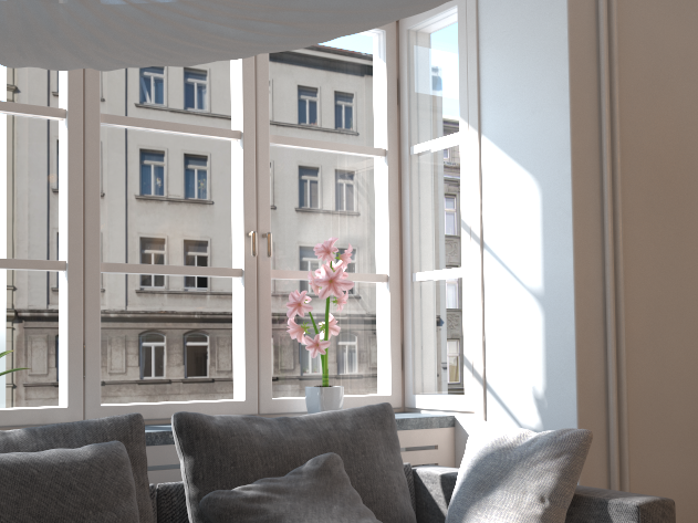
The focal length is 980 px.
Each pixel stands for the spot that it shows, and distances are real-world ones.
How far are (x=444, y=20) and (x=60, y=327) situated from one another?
54.8ft

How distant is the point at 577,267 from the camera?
3.37 metres

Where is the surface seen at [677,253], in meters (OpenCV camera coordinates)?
(1.21, -0.03, 3.67)

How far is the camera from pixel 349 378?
52433 millimetres

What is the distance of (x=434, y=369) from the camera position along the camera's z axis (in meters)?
30.9

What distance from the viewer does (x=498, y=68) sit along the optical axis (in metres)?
3.72

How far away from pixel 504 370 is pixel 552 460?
33.7 inches

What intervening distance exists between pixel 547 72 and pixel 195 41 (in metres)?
2.47

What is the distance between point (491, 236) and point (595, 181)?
444 mm

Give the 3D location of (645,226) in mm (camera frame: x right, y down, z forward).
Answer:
(1062, -125, 3586)

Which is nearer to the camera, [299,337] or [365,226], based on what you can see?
[299,337]

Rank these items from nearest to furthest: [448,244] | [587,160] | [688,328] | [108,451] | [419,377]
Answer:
1. [108,451]
2. [587,160]
3. [688,328]
4. [419,377]
5. [448,244]

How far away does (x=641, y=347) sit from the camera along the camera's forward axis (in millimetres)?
3522

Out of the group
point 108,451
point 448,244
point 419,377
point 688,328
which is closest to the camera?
point 108,451

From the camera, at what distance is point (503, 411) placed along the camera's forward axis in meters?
3.61

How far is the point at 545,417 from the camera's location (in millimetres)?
3435

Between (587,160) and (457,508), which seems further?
(587,160)

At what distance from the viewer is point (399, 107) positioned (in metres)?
4.23

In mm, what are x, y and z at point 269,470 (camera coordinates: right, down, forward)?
(-240, 631, 2915)

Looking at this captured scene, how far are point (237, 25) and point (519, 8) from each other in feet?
8.70

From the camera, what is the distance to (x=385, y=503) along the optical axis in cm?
309

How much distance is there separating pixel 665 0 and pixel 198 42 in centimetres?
293

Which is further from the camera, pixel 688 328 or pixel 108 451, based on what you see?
pixel 688 328
